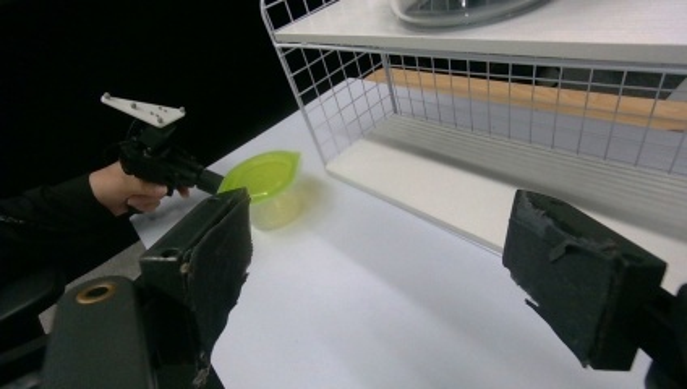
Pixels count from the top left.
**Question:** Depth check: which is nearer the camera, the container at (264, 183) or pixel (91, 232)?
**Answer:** container at (264, 183)

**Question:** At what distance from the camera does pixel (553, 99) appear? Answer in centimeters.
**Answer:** 49.4

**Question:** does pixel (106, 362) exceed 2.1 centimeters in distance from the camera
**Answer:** Yes

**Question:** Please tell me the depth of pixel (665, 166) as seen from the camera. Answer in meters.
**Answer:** 0.343

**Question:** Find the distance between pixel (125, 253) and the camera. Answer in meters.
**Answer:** 1.388

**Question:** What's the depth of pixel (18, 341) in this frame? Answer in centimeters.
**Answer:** 40.7

